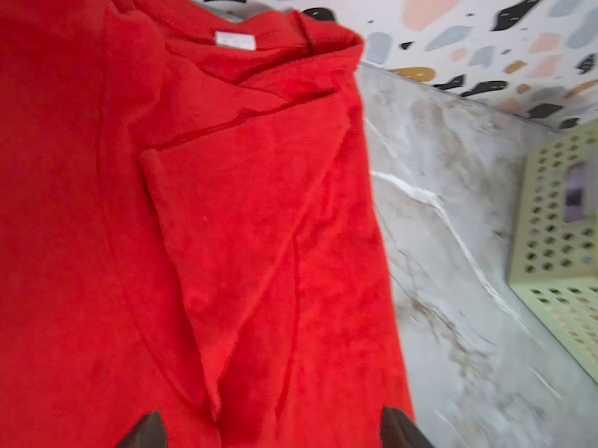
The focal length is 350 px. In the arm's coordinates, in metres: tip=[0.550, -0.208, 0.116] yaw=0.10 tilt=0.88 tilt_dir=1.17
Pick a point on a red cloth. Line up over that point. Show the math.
Red cloth: at (169, 264)
Going straight down, the gripper lands at: (176, 393)
Gap right in the image ≈ -0.009 m
Gap up in the image ≈ 0.060 m
Image right, in the arm's axes = (cos(yaw), sin(yaw)) = (cos(0.10), sin(0.10)) = (0.995, 0.100)
Image up, in the arm's axes = (-sin(yaw), cos(yaw)) = (-0.100, 0.995)
Move = gap right * image right + gap up * image up = -0.009 * (0.995, 0.100) + 0.060 * (-0.100, 0.995) = (-0.015, 0.059) m
Target = tip + move = (0.550, -0.208) + (-0.015, 0.059) = (0.535, -0.149) m
Distance to move = sqrt((-0.015)^2 + 0.059^2) = 0.061 m
Lined up already (within 0.02 m)? 0.061 >= 0.02, so no
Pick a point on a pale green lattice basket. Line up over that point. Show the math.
Pale green lattice basket: at (557, 274)
Going straight down, the gripper lands at: (176, 393)
Gap right in the image ≈ 0.321 m
Gap up in the image ≈ 0.074 m
Image right, in the arm's axes = (cos(yaw), sin(yaw)) = (cos(0.10), sin(0.10)) = (0.995, 0.100)
Image up, in the arm's axes = (-sin(yaw), cos(yaw)) = (-0.100, 0.995)
Move = gap right * image right + gap up * image up = 0.321 * (0.995, 0.100) + 0.074 * (-0.100, 0.995) = (0.312, 0.106) m
Target = tip + move = (0.550, -0.208) + (0.312, 0.106) = (0.862, -0.102) m
Distance to move = sqrt(0.312^2 + 0.106^2) = 0.330 m
Lined up already (within 0.02 m)? 0.330 >= 0.02, so no
